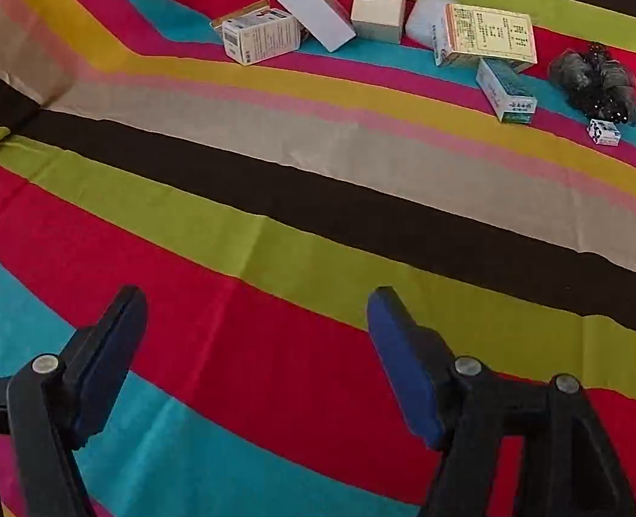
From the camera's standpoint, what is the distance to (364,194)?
214mm

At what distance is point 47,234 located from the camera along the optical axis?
0.19m

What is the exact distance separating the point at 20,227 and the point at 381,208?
0.778ft

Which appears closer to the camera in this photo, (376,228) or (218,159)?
(376,228)

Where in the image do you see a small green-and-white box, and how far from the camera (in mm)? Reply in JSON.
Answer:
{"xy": [506, 90], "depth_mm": 245}

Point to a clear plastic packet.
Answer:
(425, 19)

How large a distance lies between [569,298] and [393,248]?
10.7 cm

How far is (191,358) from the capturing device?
15.7cm

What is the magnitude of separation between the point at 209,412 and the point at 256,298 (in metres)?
0.06

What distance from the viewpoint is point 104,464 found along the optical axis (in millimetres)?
124

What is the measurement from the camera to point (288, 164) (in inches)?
9.01

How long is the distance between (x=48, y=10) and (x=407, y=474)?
1.540 feet

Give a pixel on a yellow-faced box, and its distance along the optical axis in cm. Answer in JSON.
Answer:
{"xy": [488, 37], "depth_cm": 26.3}

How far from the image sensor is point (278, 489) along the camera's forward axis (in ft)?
0.41

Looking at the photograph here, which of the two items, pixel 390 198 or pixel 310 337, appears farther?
pixel 390 198

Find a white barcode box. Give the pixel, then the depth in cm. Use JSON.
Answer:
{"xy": [262, 37], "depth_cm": 29.7}

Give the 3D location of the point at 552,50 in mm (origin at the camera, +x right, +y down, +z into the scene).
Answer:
(260, -199, 291)

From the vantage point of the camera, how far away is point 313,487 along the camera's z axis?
12.7 cm

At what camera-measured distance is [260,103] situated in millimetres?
270

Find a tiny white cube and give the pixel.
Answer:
[604, 132]

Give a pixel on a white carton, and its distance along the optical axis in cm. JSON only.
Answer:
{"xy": [313, 8], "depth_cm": 28.5}

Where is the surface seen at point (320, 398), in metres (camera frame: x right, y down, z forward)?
(0.003, 0.059, 0.149)
